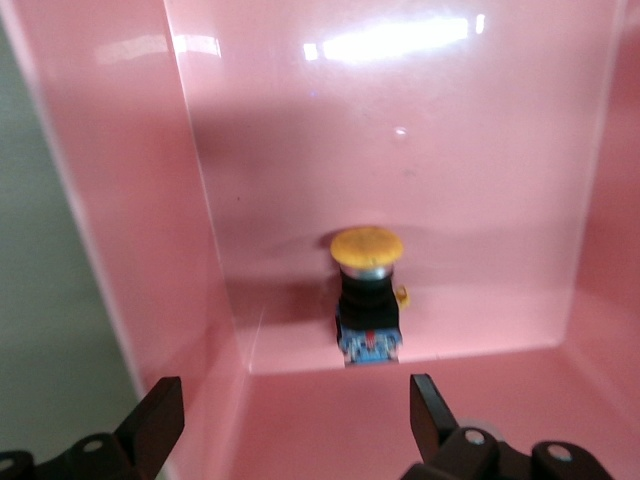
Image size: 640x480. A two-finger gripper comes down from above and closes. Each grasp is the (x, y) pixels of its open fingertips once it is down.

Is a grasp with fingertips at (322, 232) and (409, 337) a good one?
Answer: Yes

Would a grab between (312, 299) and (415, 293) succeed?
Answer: Yes

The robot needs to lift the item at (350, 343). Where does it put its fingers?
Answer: [[316, 294], [411, 288]]

